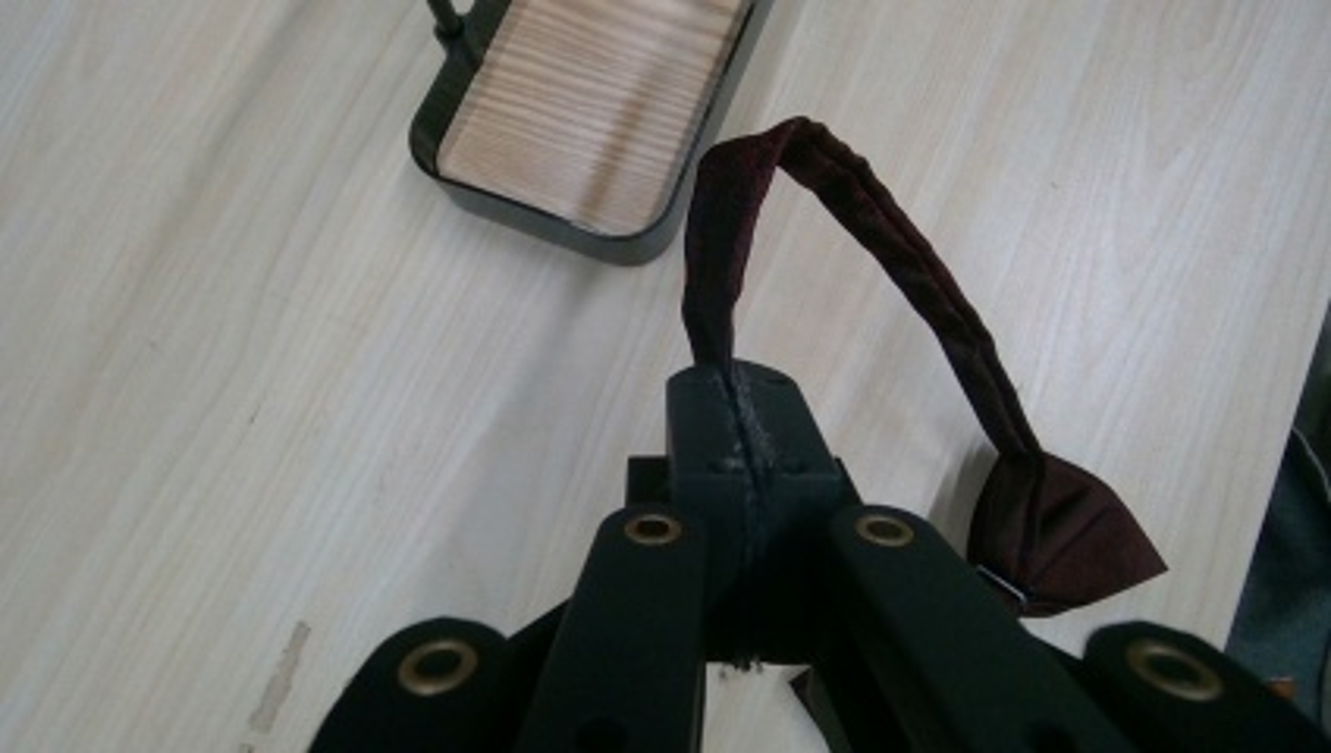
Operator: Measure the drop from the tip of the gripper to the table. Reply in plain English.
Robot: The fingertips are 131 mm off the table.
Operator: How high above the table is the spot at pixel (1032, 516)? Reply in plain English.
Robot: Relative to the table, the height of the spot at pixel (1032, 516) is 18 mm.
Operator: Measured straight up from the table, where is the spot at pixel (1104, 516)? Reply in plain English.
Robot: Relative to the table, the height of the spot at pixel (1104, 516) is 17 mm.
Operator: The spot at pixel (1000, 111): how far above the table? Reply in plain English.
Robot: Relative to the table, the height of the spot at pixel (1000, 111) is 0 mm.
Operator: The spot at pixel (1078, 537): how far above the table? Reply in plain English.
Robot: The spot at pixel (1078, 537) is 18 mm above the table.
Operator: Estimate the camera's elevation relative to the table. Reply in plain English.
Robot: The lens's height over the table is 244 mm.
